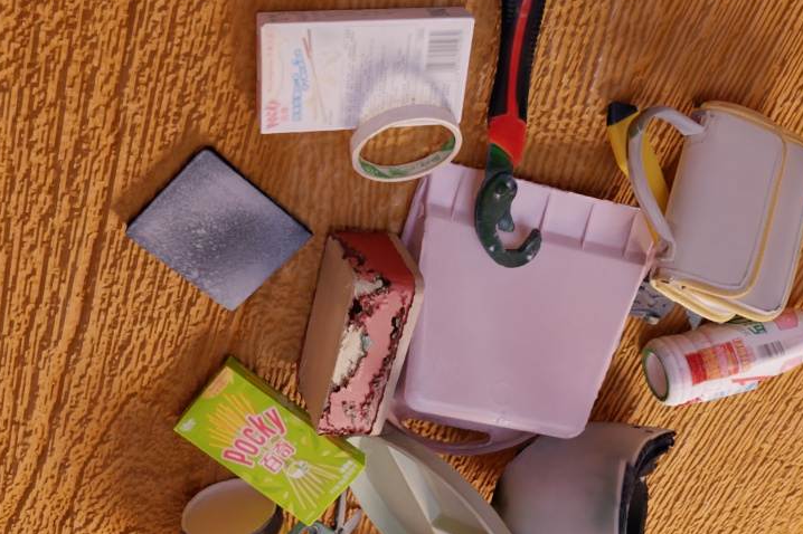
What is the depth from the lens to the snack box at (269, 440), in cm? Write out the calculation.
Opposite edges: (202, 392), (340, 494)
Physical size across the view ~ 15.4 cm
Size in pixels = sqrt((340 - 202)**2 + (494 - 392)**2) = 172 px
Focal length ~ 1030 px
Distance = focal length * physical size / size in pixels = 1030 * 15.4 / 172 = 92.2 cm
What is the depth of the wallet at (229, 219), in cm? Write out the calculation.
Opposite edges: (163, 187), (270, 276)
Physical size across the view ~ 11.1 cm
Size in pixels = sqrt((270 - 163)**2 + (276 - 187)**2) = 139 px
Distance = focal length * physical size / size in pixels = 1030 * 11.1 / 139 = 82.3 cm
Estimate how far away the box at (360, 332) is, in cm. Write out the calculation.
Opposite edges: (382, 232), (336, 435)
Physical size across the view ~ 17.4 cm
Size in pixels = sqrt((382 - 336)**2 + (435 - 232)**2) = 208 px
Distance = focal length * physical size / size in pixels = 1030 * 17.4 / 208 = 86.2 cm
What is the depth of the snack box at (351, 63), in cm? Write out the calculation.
Opposite edges: (258, 72), (468, 65)
Physical size across the view ~ 15.4 cm
Size in pixels = sqrt((468 - 258)**2 + (72 - 65)**2) = 210 px
Distance = focal length * physical size / size in pixels = 1030 * 15.4 / 210 = 75.5 cm
